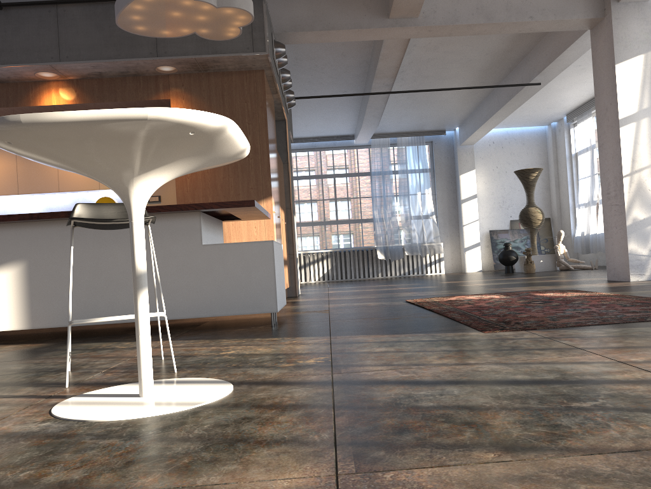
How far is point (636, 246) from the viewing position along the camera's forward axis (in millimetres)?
6965

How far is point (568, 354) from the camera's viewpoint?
2.38 meters

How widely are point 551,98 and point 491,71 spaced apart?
2.92m

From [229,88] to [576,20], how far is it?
4.47 meters

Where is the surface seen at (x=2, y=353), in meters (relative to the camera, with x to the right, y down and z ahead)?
(-2.28, 0.64, 3.70)

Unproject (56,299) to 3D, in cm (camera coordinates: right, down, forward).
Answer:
(-220, 32, 423)

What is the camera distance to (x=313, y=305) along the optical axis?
6397 millimetres

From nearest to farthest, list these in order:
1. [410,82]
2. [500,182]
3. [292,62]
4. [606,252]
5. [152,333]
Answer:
[152,333], [606,252], [292,62], [410,82], [500,182]

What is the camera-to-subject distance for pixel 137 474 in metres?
1.26

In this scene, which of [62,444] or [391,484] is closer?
[391,484]

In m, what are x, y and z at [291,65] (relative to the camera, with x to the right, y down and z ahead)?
(-1.02, -3.34, 9.87)

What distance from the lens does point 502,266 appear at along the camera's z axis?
15.5 meters

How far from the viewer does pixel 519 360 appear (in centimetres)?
232

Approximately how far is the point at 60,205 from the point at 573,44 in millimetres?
7486

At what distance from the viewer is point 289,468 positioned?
4.07 ft

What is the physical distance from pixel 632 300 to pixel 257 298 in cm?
296

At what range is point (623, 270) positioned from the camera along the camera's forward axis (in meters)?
7.11

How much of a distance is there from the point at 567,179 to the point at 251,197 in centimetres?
1121

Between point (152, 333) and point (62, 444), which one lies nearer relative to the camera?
point (62, 444)

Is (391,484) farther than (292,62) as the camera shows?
No

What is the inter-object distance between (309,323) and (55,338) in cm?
204

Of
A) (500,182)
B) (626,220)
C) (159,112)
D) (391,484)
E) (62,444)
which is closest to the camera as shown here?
(391,484)

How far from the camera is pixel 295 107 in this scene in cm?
1248
